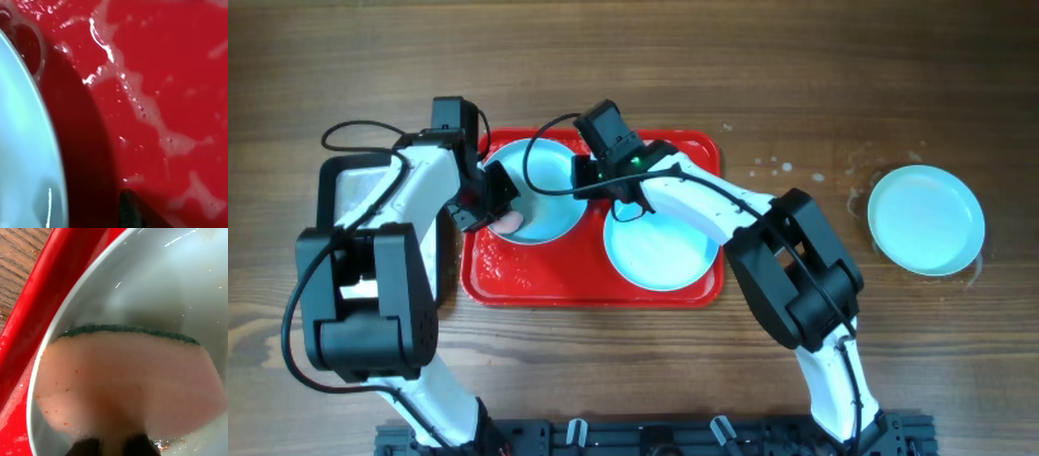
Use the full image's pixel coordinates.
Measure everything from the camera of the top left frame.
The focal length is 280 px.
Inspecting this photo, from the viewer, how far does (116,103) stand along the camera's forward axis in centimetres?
10.2

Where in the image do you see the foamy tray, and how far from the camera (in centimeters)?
(200, 72), 9.6 centimeters

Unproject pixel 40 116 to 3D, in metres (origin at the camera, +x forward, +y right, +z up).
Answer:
(0.101, -0.027, -0.001)

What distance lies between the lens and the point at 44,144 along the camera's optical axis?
10.0cm

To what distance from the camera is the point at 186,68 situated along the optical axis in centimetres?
9.7

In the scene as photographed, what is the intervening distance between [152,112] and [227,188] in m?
0.032

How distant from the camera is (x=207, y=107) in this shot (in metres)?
0.096

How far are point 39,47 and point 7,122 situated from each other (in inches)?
1.24

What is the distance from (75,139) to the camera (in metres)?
0.106

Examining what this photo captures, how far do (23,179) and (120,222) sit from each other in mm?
37

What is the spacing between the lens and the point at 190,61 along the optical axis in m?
0.096

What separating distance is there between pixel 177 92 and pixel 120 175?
34 millimetres

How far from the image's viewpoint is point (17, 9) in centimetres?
10.7

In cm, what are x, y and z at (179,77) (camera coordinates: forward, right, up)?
(9.7, 2.1, 1.2)

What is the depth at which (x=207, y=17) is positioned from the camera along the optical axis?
3.71 inches
